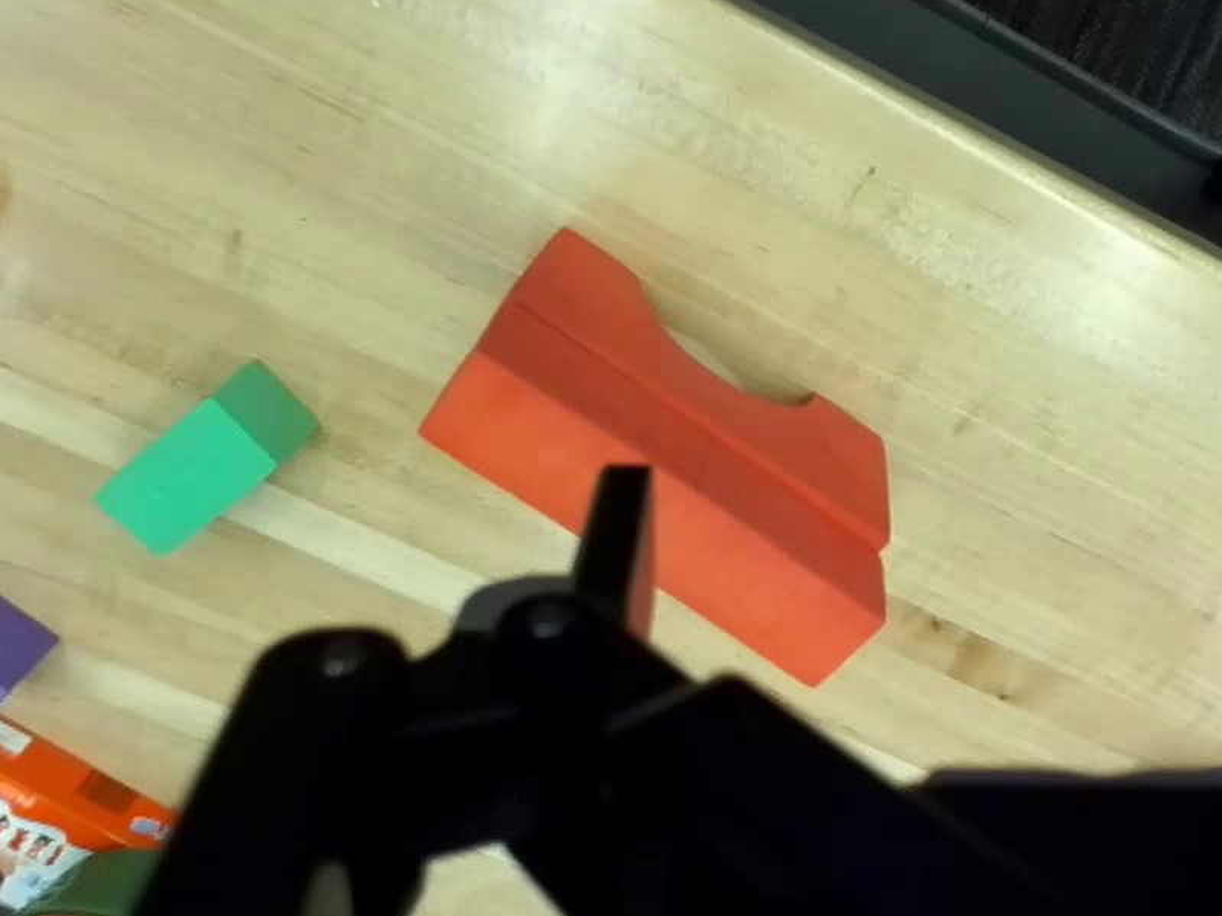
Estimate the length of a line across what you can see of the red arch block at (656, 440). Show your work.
True span ≈ 14.8 cm
Opposite edges: (489, 328), (883, 591)
Span in the image = √((883 − 489)² + (591 − 328)²) = 474 px
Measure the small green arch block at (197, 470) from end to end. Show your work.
True span ≈ 8.2 cm
Opposite edges: (127, 529), (290, 393)
Span in the image = √((290 − 127)² + (529 − 393)²) = 212 px
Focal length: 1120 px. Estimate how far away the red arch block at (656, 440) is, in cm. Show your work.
Distance from the camera = focal length × true span ÷ span in the image = 1120 × 14.8 ÷ 474 = 35.0 cm
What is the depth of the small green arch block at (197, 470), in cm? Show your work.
Distance from the camera = focal length × true span ÷ span in the image = 1120 × 8.2 ÷ 212 = 43.3 cm
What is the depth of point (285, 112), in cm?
40.6
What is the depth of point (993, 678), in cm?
49.9
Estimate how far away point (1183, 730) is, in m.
0.51
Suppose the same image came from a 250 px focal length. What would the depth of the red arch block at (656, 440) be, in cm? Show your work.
Distance from the camera = focal length × true span ÷ span in the image = 250 × 14.8 ÷ 474 = 7.8 cm
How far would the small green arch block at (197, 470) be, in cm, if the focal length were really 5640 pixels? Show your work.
Distance from the camera = focal length × true span ÷ span in the image = 5640 × 8.2 ÷ 212 = 218.2 cm
